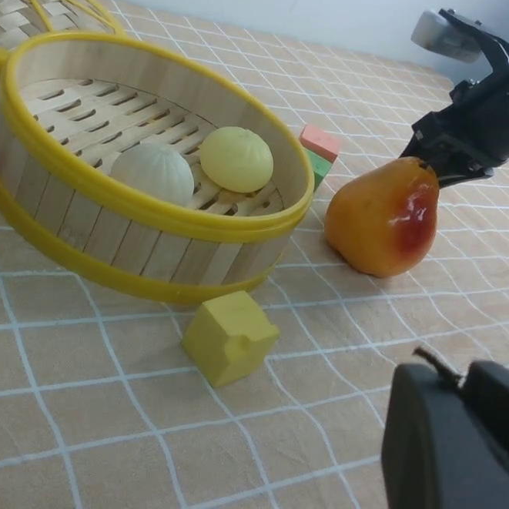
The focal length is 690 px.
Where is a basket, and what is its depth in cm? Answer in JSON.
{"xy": [102, 94], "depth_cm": 54.5}
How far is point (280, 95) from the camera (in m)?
0.781
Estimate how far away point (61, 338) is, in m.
0.364
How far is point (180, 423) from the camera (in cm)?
35.0
